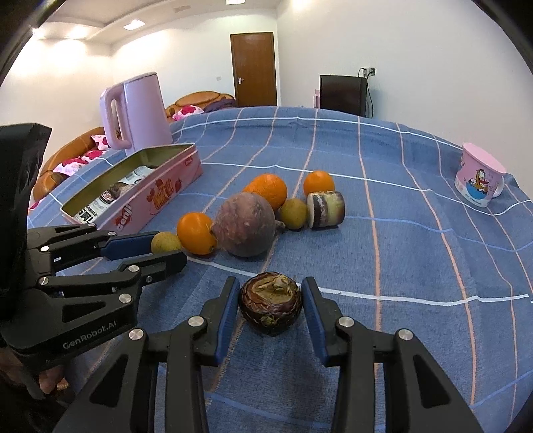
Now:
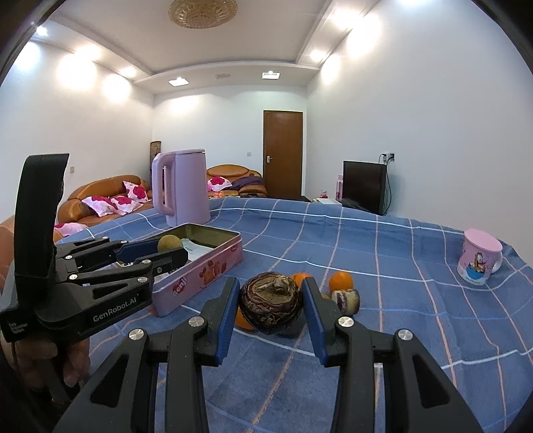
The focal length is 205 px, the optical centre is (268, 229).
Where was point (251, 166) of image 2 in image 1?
[222, 90]
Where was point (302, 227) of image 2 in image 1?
[272, 131]
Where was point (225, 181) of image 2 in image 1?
[196, 108]
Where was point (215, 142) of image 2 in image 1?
[180, 73]
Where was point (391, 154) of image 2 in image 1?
[372, 68]
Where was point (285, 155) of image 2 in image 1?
[257, 75]
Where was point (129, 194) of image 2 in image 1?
[99, 146]
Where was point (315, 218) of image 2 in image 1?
[286, 121]
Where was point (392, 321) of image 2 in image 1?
[389, 235]
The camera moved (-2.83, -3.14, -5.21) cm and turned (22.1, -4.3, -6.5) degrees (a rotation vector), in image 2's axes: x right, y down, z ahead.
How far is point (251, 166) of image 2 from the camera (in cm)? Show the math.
In image 1: (222, 90)
Lens distortion: too large to triangulate
Depth ≈ 429.6 cm
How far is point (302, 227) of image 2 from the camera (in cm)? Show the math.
In image 1: (272, 131)
Lens distortion: too large to triangulate
Depth ≈ 48.3 cm
